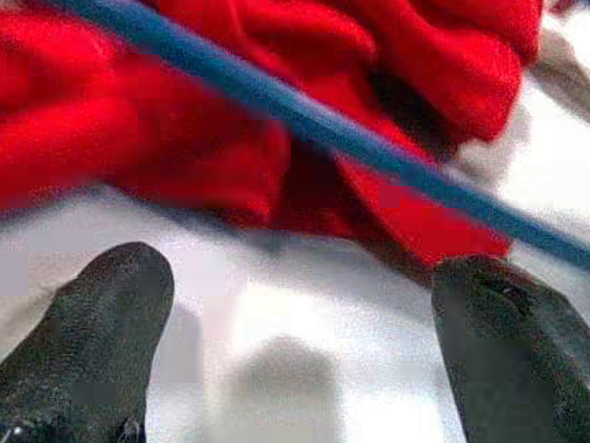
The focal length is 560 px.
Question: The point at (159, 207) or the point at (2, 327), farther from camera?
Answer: point at (159, 207)

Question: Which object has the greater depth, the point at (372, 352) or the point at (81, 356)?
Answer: point at (372, 352)

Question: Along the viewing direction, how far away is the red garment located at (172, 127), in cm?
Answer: 12.3

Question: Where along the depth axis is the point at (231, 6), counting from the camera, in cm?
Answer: 12.8

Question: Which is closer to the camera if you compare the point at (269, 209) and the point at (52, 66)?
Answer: point at (52, 66)

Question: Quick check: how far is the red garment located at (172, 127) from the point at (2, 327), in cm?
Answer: 5.4

